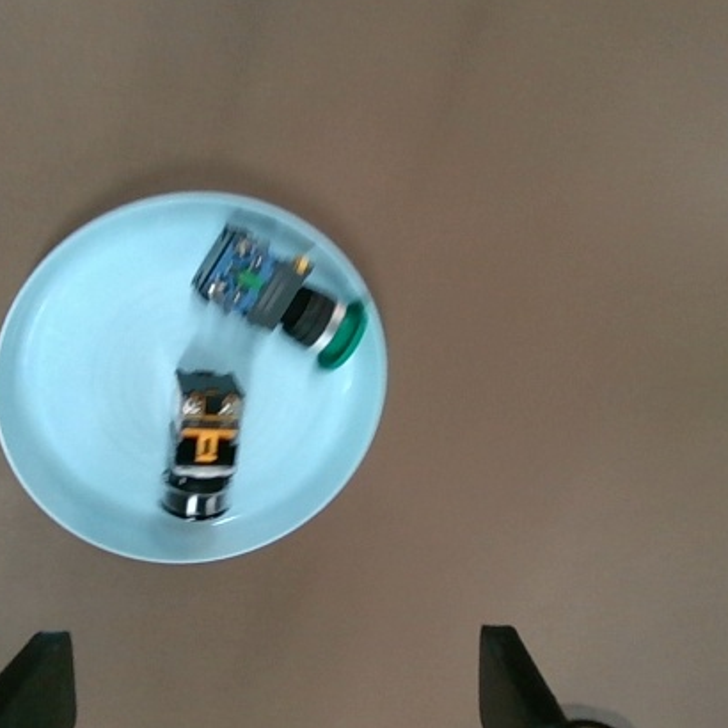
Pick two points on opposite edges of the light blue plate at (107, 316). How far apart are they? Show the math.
Actual size: about 18.5 cm
Edges: (189, 192), (189, 561)
Size in pixels = 561 - 192 = 369 px
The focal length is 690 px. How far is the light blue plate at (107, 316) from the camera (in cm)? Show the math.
Distance from the camera = focal length * actual size / size in pixels = 690 * 18.5 / 369 = 34.6 cm
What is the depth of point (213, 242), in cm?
31.2
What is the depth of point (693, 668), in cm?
53.9
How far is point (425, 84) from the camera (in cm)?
33.1
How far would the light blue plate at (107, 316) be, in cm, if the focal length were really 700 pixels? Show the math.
Distance from the camera = focal length * actual size / size in pixels = 700 * 18.5 / 369 = 35.1 cm
